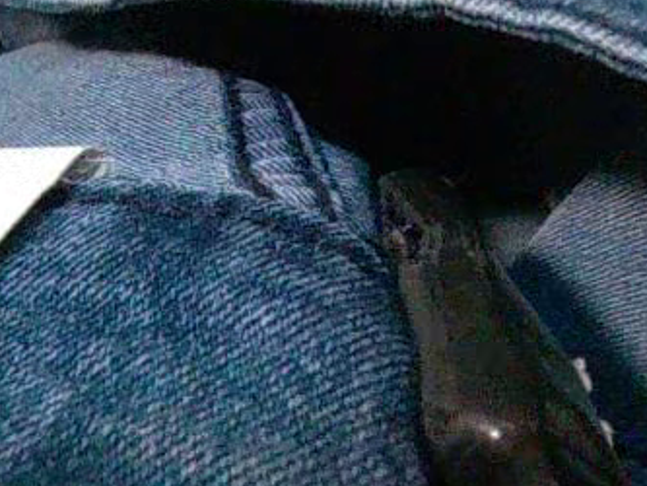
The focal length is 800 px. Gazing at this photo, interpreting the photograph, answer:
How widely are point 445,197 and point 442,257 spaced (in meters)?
0.01

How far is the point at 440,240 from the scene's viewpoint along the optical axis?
0.235ft

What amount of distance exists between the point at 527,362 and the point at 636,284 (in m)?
0.04

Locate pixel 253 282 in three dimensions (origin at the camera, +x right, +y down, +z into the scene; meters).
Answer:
(-0.006, 0.003, 0.065)

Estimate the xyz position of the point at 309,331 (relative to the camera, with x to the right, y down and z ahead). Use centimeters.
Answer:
(-0.1, 0.7, 6.3)

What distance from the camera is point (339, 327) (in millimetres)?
64

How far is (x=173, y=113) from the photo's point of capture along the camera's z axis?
0.09 metres

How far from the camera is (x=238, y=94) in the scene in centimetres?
9.1

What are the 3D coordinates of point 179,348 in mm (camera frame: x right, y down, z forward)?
(-11, 8, 61)

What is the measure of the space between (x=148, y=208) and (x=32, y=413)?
2.0 centimetres

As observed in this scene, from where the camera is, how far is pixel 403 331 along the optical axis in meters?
0.07

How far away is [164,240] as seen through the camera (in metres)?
0.07

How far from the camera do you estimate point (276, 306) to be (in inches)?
2.52

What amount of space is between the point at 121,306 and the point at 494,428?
0.03 meters

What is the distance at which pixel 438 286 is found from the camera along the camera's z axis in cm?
6.8

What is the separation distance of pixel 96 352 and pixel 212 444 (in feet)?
0.04

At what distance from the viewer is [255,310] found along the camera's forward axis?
0.06 metres
